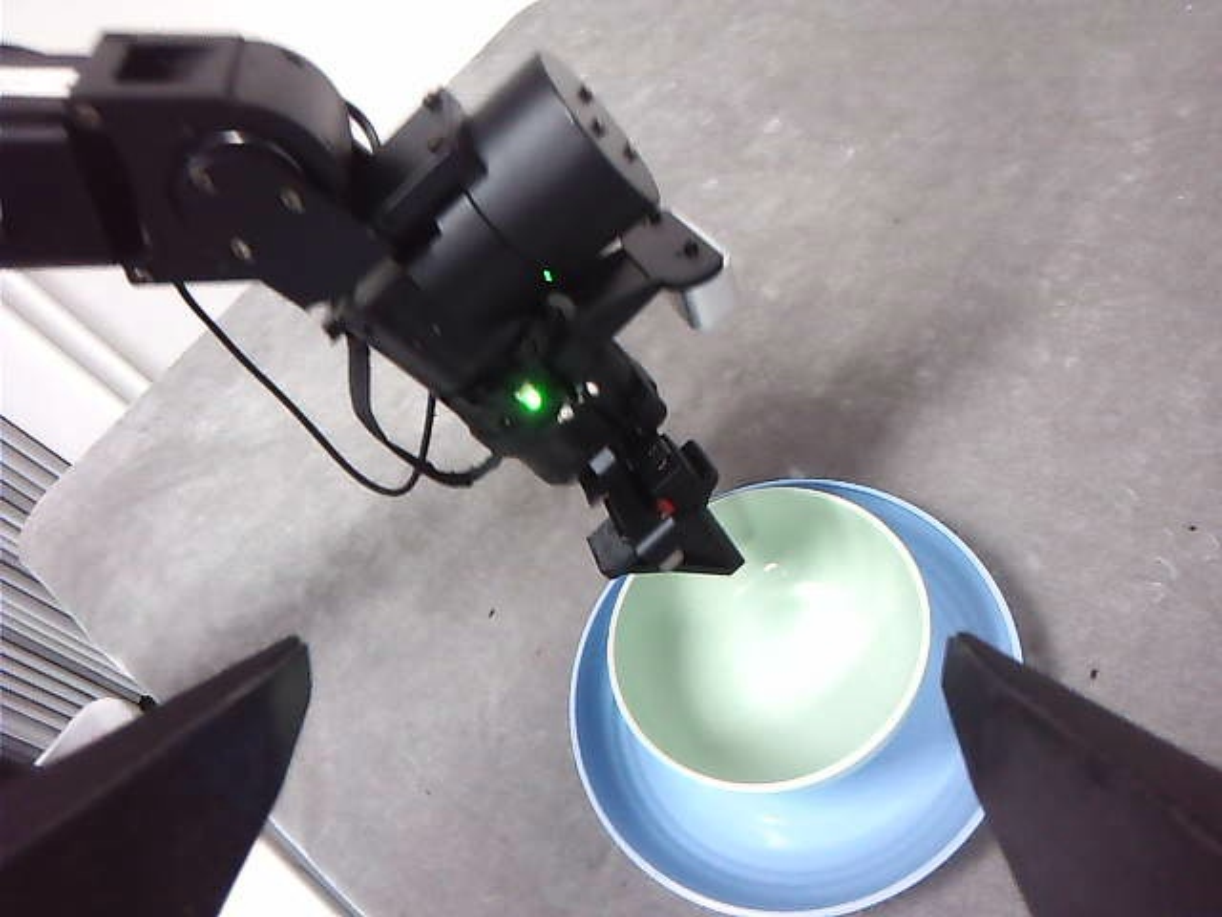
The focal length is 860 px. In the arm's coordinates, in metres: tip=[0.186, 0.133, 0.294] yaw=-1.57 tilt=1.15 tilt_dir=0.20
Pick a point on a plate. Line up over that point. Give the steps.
Plate: pixel (764, 870)
Spot straight below the gripper: below the image
Gap right in the image ≈ -0.052 m
Gap up in the image ≈ 0.050 m
Image right, in the arm's axes = (cos(yaw), sin(yaw)) = (cos(-1.57), sin(-1.57)) = (0.001, -1.000)
Image up, in the arm's axes = (-sin(yaw), cos(yaw)) = (1.000, 0.001)
Move = gap right * image right + gap up * image up = -0.052 * (0.001, -1.000) + 0.050 * (1.000, 0.001) = (0.050, 0.052) m
Target = tip + move = (0.186, 0.133) + (0.050, 0.052) = (0.236, 0.185) m
Length of the move = sqrt(0.050^2 + 0.052^2) = 0.072 m
Lined up already (within 0.02 m)? 0.072 >= 0.02, so no
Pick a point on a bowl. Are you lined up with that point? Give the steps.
Bowl: pixel (783, 639)
Spot straight below the gripper: below the image
Gap right in the image ≈ -0.031 m
Gap up in the image ≈ 0.147 m
Image right, in the arm's axes = (cos(yaw), sin(yaw)) = (cos(-1.57), sin(-1.57)) = (0.001, -1.000)
Image up, in the arm's axes = (-sin(yaw), cos(yaw)) = (1.000, 0.001)
Move = gap right * image right + gap up * image up = -0.031 * (0.001, -1.000) + 0.147 * (1.000, 0.001) = (0.147, 0.031) m
Target = tip + move = (0.186, 0.133) + (0.147, 0.031) = (0.333, 0.164) m
Length of the move = sqrt(0.147^2 + 0.031^2) = 0.150 m
Lined up (within 0.02 m)? 0.150 >= 0.02, so no
